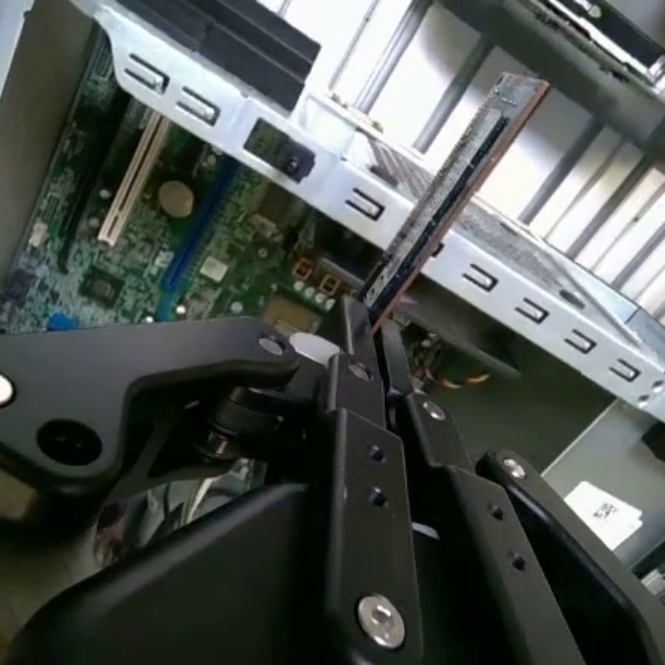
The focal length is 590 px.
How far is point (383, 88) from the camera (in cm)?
31.4
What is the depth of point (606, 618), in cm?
9.0
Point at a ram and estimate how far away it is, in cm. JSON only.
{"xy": [446, 187], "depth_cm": 14.1}
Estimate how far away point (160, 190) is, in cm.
32.3
